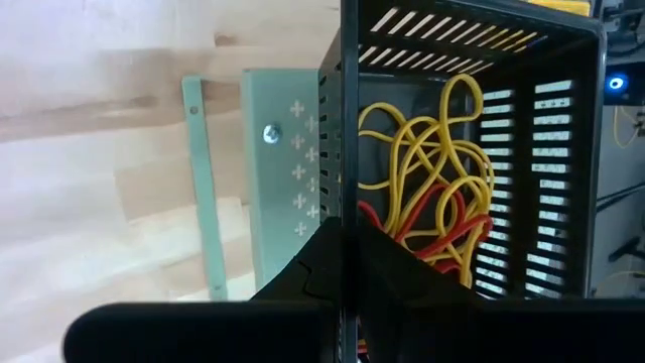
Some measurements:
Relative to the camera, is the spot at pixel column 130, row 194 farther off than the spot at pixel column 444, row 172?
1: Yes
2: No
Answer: 1
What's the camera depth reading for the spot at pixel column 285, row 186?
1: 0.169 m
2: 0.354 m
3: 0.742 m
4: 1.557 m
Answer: 1
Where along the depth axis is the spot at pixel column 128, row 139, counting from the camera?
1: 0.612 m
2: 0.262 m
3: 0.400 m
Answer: 2
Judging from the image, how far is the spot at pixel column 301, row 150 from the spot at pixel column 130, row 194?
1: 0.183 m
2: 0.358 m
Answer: 1
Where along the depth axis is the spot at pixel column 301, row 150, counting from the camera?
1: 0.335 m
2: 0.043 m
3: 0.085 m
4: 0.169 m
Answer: 4
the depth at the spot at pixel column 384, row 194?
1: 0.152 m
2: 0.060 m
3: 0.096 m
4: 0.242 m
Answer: 1
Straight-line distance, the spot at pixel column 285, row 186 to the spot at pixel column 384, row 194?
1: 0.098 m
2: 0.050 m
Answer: 2
